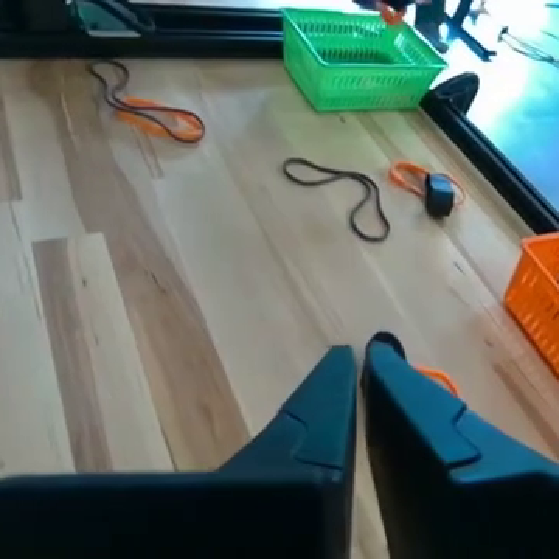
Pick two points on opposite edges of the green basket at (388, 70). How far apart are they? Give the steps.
Actual size ≈ 16.5 cm
Opposite edges: (284, 60), (443, 60)
Apparent size = 443 − 284 = 159 px
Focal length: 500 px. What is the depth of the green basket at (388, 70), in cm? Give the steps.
Distance = focal length × actual size ÷ apparent size = 500 × 16.5 ÷ 159 = 51.9 cm
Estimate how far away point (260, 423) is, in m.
0.284
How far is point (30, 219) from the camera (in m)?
0.333
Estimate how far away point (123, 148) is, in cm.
40.0
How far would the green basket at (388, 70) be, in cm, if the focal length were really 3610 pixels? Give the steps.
Distance = focal length × actual size ÷ apparent size = 3610 × 16.5 ÷ 159 = 374.6 cm
